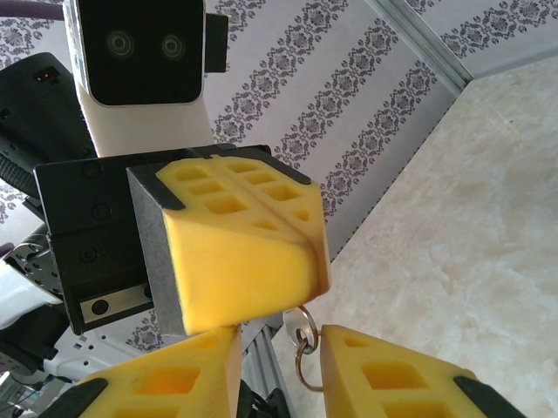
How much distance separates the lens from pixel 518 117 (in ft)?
1.731

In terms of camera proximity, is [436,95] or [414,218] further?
[436,95]

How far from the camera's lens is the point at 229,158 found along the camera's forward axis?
0.126m

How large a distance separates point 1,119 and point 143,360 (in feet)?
0.553

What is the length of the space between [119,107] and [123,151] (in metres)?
0.016

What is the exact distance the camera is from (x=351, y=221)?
80.3cm

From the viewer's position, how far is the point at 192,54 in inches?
5.12

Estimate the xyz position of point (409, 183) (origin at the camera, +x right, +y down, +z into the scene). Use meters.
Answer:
(0.257, -0.058, 0.677)

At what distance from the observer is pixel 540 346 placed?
0.306 metres

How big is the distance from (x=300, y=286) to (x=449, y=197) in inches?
21.16

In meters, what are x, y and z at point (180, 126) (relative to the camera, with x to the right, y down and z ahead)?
(-0.041, -0.035, 0.141)

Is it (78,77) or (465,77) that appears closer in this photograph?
(78,77)

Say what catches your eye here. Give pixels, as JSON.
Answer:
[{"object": "dangling silver ring", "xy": [300, 352]}]

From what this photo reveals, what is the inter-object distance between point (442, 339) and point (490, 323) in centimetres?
5.8

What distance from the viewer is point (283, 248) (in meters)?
0.079

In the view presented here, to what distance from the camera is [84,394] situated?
2.32 inches

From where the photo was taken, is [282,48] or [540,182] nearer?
[540,182]

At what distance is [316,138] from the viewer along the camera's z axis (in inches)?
30.03
